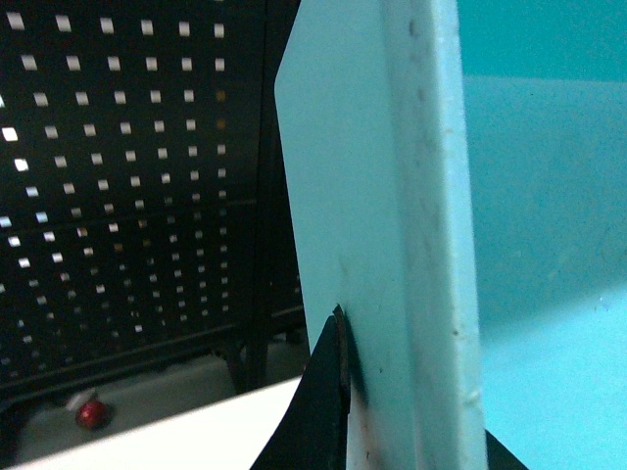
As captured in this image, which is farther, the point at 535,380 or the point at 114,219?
the point at 114,219

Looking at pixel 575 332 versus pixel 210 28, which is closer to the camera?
pixel 575 332

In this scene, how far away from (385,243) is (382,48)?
3.1 cm

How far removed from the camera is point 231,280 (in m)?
0.682

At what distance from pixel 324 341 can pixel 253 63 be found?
0.423 m

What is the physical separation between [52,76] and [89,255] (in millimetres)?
240

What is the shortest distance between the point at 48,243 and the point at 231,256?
0.811 ft

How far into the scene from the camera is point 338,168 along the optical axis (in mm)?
85

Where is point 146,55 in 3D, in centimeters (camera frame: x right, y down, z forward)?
(-18.7, -20.1, 41.9)

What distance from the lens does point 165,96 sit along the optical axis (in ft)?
1.505

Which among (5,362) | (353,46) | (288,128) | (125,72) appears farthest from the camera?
(5,362)

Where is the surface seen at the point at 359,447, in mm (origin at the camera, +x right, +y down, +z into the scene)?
(8, 46, 88)

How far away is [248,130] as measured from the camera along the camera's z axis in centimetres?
50.4

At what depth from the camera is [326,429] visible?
0.062m

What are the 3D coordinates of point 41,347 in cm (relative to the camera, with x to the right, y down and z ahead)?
(-42.4, 15.6, 59.4)

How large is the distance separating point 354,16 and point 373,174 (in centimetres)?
2.7

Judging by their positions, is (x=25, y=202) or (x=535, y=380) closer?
(x=535, y=380)

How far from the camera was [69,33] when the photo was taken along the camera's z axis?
0.381m

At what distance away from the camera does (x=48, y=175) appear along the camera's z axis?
1.442 feet

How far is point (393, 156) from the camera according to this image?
0.062 metres

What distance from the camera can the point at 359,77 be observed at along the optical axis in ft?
0.227

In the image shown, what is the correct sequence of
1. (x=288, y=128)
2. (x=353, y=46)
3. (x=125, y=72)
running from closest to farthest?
1. (x=353, y=46)
2. (x=288, y=128)
3. (x=125, y=72)

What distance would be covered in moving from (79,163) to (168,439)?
0.406m
